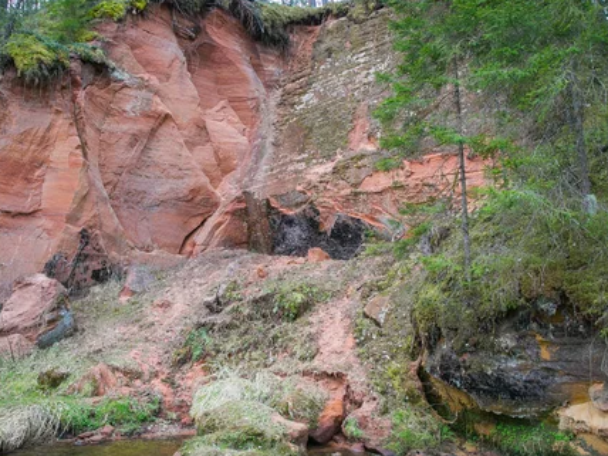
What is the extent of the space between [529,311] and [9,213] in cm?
1281

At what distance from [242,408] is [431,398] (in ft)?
9.06

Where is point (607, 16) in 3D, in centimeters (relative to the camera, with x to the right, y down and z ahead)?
(451, -315, 888)

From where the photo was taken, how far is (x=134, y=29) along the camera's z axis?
18.1 metres

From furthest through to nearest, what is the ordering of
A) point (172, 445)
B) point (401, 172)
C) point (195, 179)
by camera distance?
1. point (195, 179)
2. point (401, 172)
3. point (172, 445)

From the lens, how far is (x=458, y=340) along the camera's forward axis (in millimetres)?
7473

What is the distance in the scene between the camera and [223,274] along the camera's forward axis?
14.6m

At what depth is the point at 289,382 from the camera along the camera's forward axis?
29.9ft

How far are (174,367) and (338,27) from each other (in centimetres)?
1357

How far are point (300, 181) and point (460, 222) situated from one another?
817 cm

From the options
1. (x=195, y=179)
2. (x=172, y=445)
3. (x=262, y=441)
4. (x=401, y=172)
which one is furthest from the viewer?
(x=195, y=179)

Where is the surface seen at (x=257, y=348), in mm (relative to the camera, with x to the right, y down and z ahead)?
(-897, 2334, 11121)

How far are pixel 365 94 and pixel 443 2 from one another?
7.71m

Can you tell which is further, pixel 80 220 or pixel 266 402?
pixel 80 220

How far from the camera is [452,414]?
26.0ft

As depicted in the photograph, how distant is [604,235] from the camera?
6.53 metres

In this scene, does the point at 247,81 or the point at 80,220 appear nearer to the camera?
the point at 80,220

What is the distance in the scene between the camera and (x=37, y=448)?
8047mm

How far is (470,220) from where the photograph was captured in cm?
945

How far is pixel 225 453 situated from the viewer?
620cm

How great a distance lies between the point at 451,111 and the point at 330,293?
15.3 ft

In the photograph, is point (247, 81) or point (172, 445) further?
point (247, 81)

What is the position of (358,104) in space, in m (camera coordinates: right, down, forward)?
(1.60, -3.64, 17.21)
